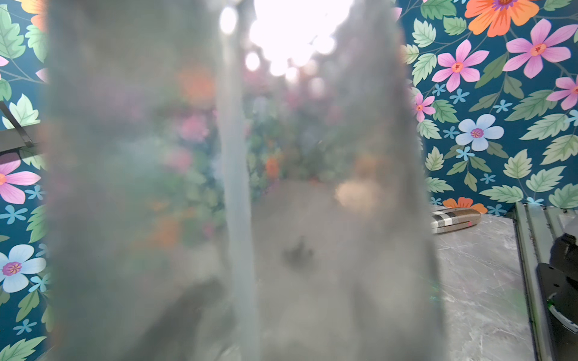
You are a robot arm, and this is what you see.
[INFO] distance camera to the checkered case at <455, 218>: 47.6 centimetres
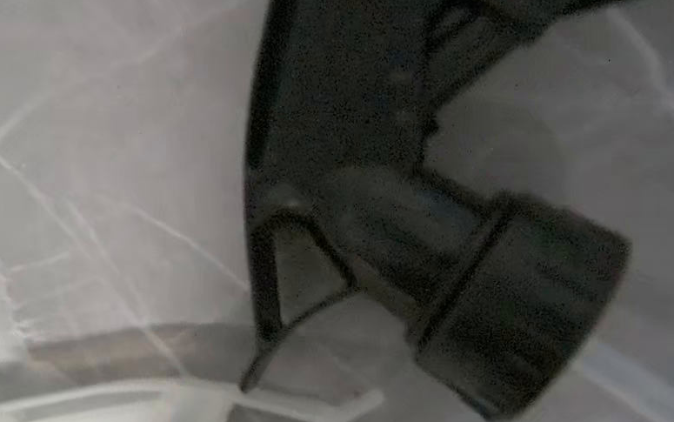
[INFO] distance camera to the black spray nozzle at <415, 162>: 9.7 centimetres
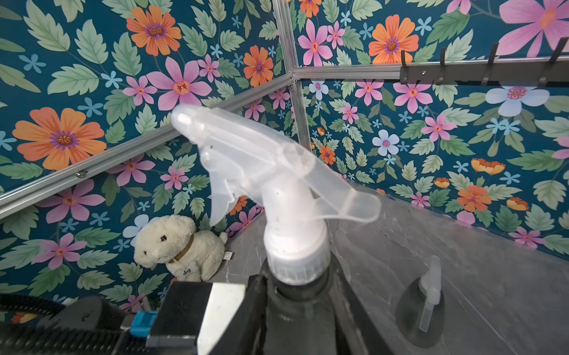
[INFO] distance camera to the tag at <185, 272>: 54.7 centimetres
